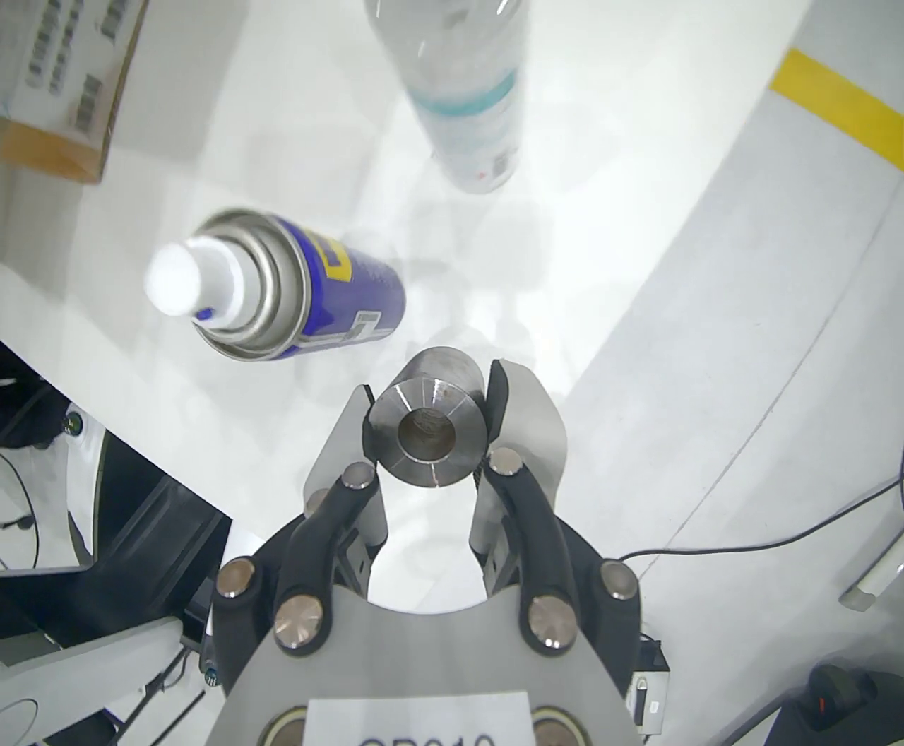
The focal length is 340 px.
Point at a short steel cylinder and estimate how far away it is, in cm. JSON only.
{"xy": [427, 423], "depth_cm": 11.0}
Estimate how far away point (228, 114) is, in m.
0.181
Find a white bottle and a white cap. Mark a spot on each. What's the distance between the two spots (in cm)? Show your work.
White bottle: at (465, 98), depth ≈ 8.7 cm
White cap: at (200, 280), depth ≈ 7.6 cm
Gap in the image plane ≈ 8.0 cm
Depth gap = 8.7 - 7.6 = 1.1 cm
Distance = sqrt(gap in the image plane^2 + depth gap^2) = sqrt(8.0^2 + 1.1^2) = 8.1 cm
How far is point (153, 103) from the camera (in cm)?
18.9
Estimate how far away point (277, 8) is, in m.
0.164
